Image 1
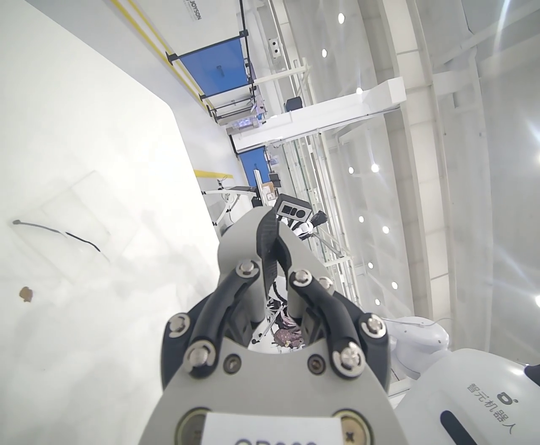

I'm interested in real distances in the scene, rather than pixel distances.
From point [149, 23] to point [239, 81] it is 2.02 metres.
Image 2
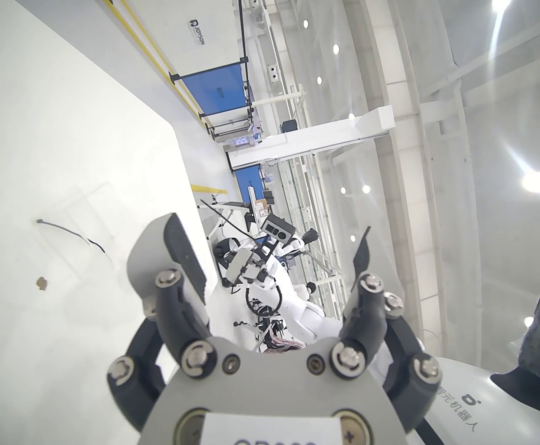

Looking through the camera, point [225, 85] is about 3.51 metres away.
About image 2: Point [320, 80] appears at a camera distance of 5.17 metres.
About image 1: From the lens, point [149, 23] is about 2.17 metres away.
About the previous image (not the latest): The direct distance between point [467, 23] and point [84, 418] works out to 4.60 metres.
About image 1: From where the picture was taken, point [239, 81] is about 3.97 metres away.
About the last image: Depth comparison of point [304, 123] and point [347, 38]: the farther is point [304, 123].
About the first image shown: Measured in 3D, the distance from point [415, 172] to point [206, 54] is 4.02 metres.
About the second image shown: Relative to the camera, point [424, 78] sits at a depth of 3.24 metres.
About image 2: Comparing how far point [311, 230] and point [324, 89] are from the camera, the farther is point [324, 89].
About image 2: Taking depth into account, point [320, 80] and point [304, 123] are 1.11 metres apart.
